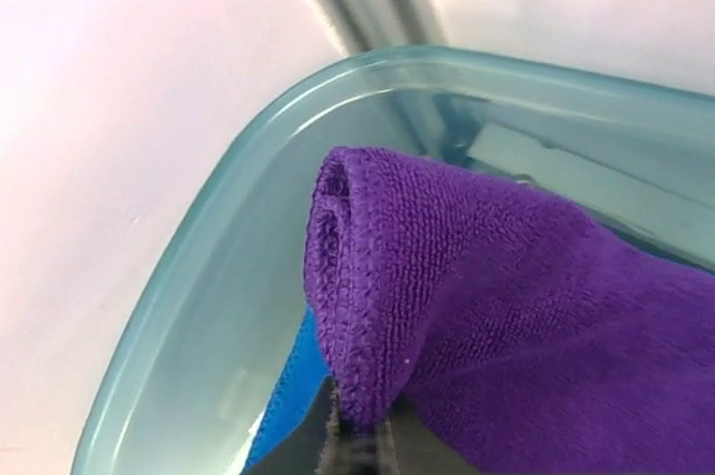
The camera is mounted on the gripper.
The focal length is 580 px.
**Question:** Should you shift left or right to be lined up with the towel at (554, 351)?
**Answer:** right

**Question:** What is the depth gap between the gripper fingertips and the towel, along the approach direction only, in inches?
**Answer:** 0.3 in

